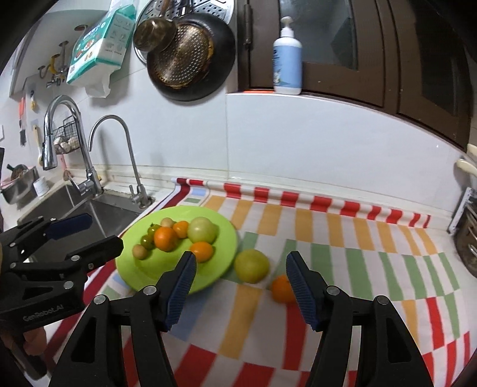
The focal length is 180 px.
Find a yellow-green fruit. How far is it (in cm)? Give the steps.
Pixel: (252, 265)
Endpoints: (235, 272), (268, 260)
Apparent size = sqrt((268 - 235)**2 + (272 - 260)**2) = 35 px
Real size ~ 4.9 cm
Depth = focal length * real size / apparent size = 180 * 4.9 / 35 = 25.2 cm
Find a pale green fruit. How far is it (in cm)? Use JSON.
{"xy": [202, 230], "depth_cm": 29.5}
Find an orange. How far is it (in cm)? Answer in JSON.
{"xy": [282, 289], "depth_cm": 21.3}
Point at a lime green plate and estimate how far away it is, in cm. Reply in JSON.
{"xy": [142, 269], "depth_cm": 25.5}
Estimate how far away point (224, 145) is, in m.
0.41
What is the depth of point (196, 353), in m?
0.16
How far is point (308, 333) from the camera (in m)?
0.18
